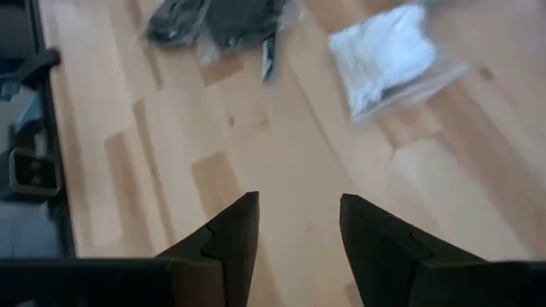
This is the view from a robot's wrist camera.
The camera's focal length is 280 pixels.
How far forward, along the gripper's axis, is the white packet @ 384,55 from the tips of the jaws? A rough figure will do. 150mm
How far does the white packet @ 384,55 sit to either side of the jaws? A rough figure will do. right: 82mm
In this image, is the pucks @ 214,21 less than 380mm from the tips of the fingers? yes
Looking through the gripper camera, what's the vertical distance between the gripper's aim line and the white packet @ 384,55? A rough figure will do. up: 53mm
